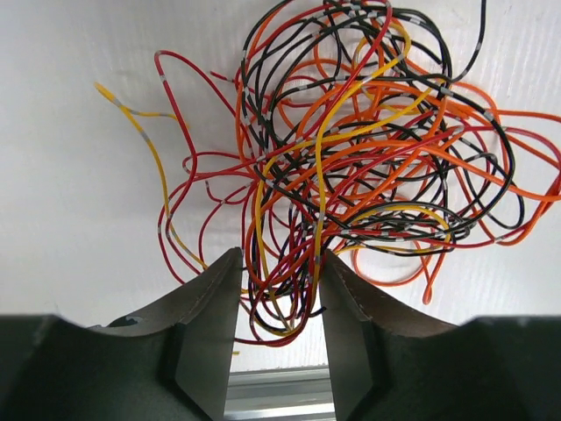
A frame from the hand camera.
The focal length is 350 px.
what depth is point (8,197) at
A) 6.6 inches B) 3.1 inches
A) 6.6 inches
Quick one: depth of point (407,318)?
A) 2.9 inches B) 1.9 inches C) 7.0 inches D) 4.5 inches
A) 2.9 inches
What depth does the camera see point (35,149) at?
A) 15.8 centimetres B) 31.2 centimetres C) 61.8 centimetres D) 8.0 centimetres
A) 15.8 centimetres
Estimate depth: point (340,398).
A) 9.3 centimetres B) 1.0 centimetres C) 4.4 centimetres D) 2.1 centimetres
A) 9.3 centimetres
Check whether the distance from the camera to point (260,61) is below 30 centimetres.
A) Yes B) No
A) Yes
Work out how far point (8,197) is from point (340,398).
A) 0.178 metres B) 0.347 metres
A) 0.178 metres
